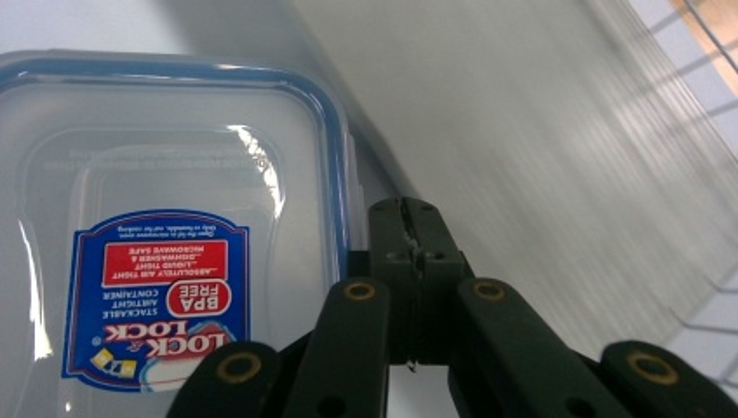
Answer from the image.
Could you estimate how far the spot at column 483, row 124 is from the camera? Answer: 16.3 cm.
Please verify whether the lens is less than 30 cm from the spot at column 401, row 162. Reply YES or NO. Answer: YES.
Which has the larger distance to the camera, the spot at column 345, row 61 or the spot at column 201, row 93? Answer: The spot at column 345, row 61.
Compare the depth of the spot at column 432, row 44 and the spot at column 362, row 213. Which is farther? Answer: The spot at column 432, row 44.
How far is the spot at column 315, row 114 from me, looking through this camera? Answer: 14.7 cm.
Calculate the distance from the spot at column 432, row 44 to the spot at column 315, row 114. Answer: 6.4 cm.
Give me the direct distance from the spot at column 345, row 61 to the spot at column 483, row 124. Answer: 6.4 cm.
